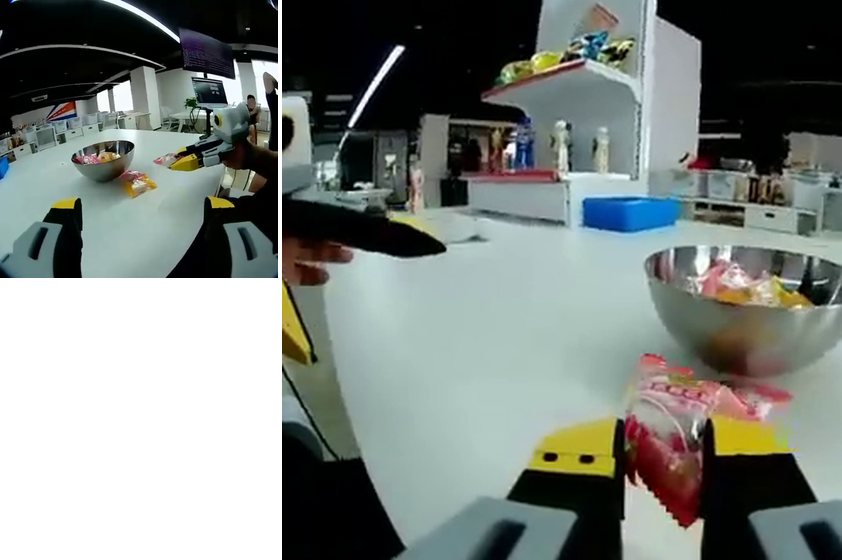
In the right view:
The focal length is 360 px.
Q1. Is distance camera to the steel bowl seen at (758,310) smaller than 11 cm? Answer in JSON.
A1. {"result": false}

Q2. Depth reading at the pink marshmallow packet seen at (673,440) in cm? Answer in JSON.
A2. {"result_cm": 9.9}

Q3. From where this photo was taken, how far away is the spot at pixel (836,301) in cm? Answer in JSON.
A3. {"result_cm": 24.8}

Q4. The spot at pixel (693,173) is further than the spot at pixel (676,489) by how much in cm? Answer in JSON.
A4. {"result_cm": 260.1}

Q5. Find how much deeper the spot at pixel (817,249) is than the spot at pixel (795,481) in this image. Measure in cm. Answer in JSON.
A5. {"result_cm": 69.6}

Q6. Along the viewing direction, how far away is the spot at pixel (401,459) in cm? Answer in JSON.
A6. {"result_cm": 19.7}

